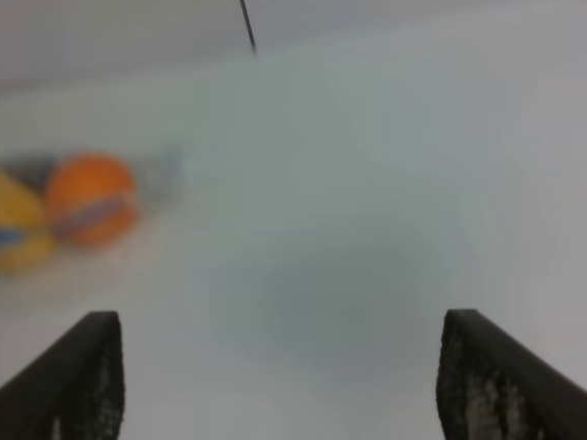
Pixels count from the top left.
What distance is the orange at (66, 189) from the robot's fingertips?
44.0 centimetres.

